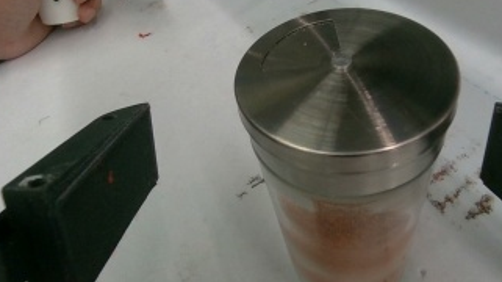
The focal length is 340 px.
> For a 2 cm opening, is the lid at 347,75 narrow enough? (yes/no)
no
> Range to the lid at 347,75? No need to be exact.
7 cm
